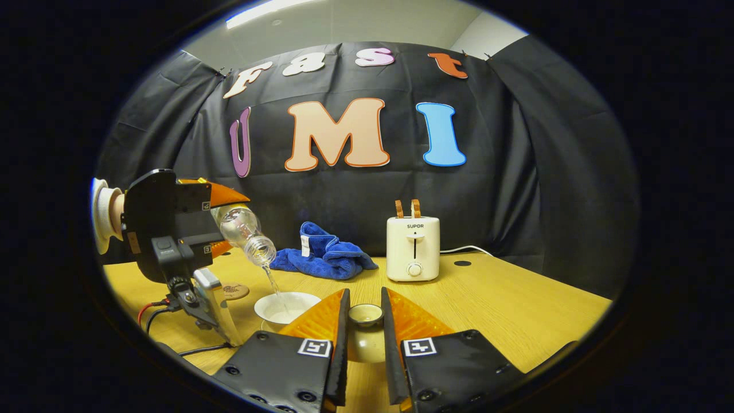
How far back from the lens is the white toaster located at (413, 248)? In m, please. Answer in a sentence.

The white toaster located at (413, 248) sits 0.385 metres from the camera.

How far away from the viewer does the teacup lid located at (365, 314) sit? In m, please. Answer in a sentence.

The camera sees the teacup lid located at (365, 314) at a depth of 0.110 metres.

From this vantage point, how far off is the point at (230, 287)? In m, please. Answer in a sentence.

Measured from the camera, the point at (230, 287) is 0.291 metres away.

